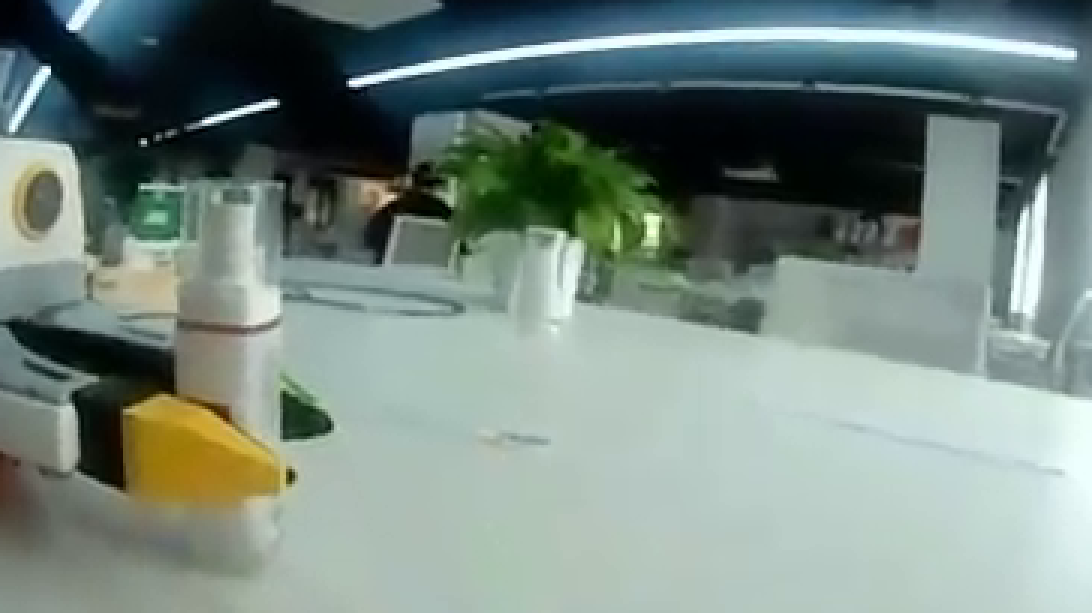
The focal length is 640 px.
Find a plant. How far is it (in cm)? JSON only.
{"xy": [542, 178], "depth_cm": 92.2}
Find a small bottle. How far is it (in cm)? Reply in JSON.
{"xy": [221, 359], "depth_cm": 16.1}
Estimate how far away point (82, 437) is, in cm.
14.3
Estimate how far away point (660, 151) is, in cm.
515.0
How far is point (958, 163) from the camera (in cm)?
426.1
